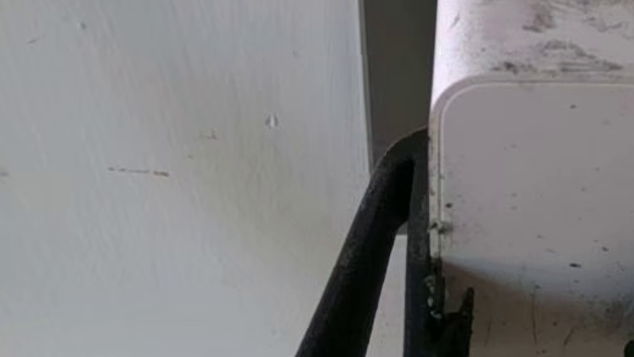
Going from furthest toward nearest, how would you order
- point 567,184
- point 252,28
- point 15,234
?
point 15,234 → point 252,28 → point 567,184

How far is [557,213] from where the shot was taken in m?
0.090

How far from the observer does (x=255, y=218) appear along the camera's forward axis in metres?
0.185

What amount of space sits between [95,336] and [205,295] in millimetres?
34

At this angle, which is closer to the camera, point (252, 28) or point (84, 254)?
point (252, 28)

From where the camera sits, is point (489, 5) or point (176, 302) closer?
point (489, 5)

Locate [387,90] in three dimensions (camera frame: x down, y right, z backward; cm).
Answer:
(-1.7, 1.4, -15.1)

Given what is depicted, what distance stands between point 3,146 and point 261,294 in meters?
0.065

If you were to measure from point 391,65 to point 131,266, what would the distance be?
86mm

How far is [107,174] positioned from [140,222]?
0.014 meters

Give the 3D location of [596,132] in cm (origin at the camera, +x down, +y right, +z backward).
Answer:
(-0.5, 3.0, -8.3)

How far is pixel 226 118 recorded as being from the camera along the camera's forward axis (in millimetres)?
170

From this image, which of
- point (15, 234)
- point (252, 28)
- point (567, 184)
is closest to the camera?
point (567, 184)

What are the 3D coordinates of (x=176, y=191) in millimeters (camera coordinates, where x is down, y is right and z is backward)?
(3, -30, -183)

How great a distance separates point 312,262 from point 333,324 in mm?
102

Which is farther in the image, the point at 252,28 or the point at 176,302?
the point at 176,302

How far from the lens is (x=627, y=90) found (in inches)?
3.12

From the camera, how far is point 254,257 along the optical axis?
0.191 m

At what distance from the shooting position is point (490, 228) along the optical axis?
0.093 meters

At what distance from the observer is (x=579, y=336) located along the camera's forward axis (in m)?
0.102

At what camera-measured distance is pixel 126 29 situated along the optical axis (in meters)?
0.161

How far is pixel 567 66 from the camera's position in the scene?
0.082m
